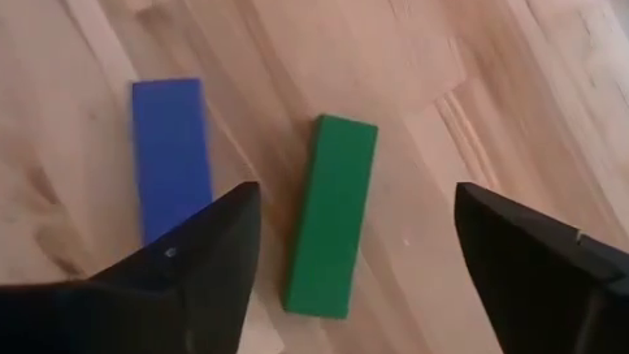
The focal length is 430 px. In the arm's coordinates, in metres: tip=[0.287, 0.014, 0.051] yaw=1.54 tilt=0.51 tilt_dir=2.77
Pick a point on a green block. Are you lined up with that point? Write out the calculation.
Green block: at (330, 215)
Spot straight below the gripper: (331, 192)
Error right in the image ≈ -0.001 m
Error up in the image ≈ -0.009 m
Image right, in the arm's axes = (cos(yaw), sin(yaw)) = (cos(1.54), sin(1.54)) = (0.031, 1.000)
Image up, in the arm's axes = (-sin(yaw), cos(yaw)) = (-1.000, 0.031)
Move = error right × image right + error up × image up = -0.001 × (0.031, 1.000) + (-0.009) × (-1.000, 0.031) = (0.009, -0.001) m
New position = tip + move = (0.287, 0.014) + (0.009, -0.001) = (0.296, 0.013) m
Distance to move = √(0.009² + (-0.001)²) = 0.009 m
Lined up (within 0.02 m)? 0.009 < 0.02, so yes
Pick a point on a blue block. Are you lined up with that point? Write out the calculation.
Blue block: at (170, 159)
Spot straight below the gripper: (331, 192)
Error right in the image ≈ -0.058 m
Error up in the image ≈ 0.011 m
Image right, in the arm's axes = (cos(yaw), sin(yaw)) = (cos(1.54), sin(1.54)) = (0.031, 1.000)
Image up, in the arm's axes = (-sin(yaw), cos(yaw)) = (-1.000, 0.031)
Move = error right × image right + error up × image up = -0.058 × (0.031, 1.000) + 0.011 × (-1.000, 0.031) = (-0.013, -0.058) m
New position = tip + move = (0.287, 0.014) + (-0.013, -0.058) = (0.274, -0.044) m
Distance to move = √((-0.013)² + (-0.058)²) = 0.059 m
Lined up (within 0.02 m)? 0.059 ≥ 0.02, so no
